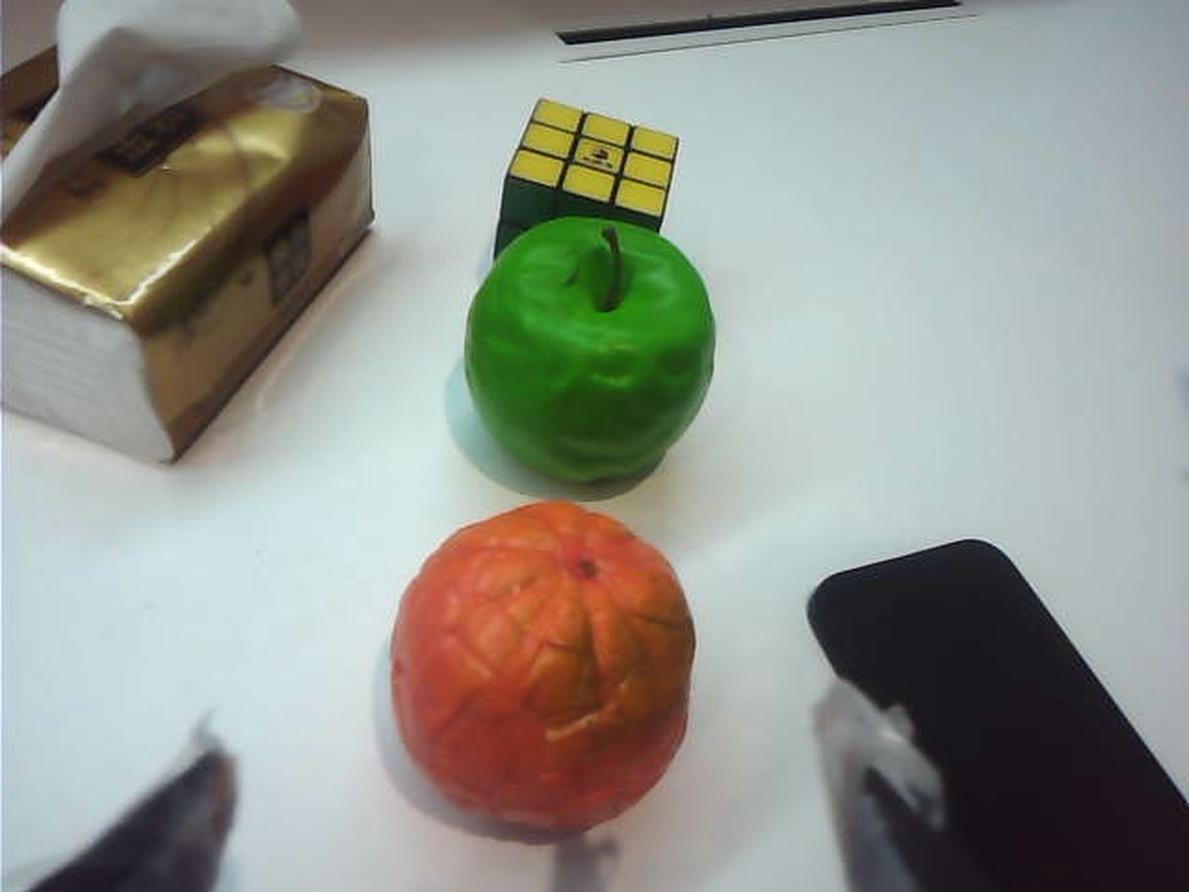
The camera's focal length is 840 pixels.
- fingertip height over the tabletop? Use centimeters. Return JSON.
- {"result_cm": 12.6}
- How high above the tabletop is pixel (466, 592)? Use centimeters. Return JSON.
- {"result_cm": 6.6}
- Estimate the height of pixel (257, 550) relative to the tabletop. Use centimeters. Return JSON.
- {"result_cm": 0.0}
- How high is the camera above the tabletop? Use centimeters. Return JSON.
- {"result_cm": 22.3}
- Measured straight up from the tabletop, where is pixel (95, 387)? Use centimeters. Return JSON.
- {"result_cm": 2.7}
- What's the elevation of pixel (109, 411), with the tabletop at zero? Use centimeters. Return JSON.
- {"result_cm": 1.9}
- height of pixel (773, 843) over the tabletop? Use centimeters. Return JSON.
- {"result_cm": 0.0}
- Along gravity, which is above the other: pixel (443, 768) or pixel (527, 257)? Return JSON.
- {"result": "pixel (527, 257)"}
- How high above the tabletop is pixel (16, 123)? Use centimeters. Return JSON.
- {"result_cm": 6.6}
